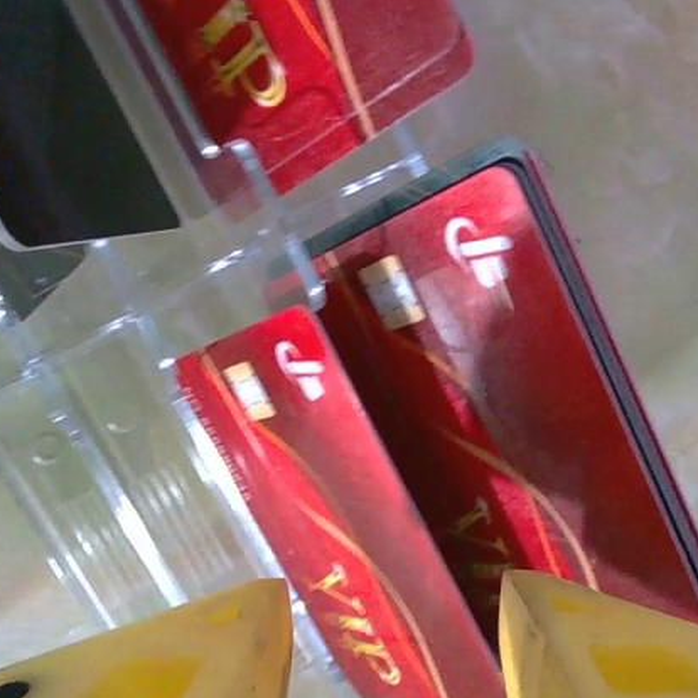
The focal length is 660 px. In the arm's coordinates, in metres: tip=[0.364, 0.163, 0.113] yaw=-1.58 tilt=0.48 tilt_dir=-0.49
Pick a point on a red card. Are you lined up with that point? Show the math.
Red card: at (302, 46)
Where the gripper would land: (369, 563)
Offset right in the image: about -0.011 m
Offset up in the image: about 0.081 m
Image right, in the arm's axes = (cos(yaw), sin(yaw)) = (cos(-1.58), sin(-1.58)) = (-0.009, -1.000)
Image up, in the arm's axes = (-sin(yaw), cos(yaw)) = (1.000, -0.009)
Move = offset right * image right + offset up * image up = -0.011 * (-0.009, -1.000) + 0.081 * (1.000, -0.009) = (0.081, 0.010) m
New position = tip + move = (0.364, 0.163) + (0.081, 0.010) = (0.445, 0.173) m
Length of the move = sqrt(0.081^2 + 0.010^2) = 0.082 m
Lined up (within 0.02 m)? 0.082 >= 0.02, so no
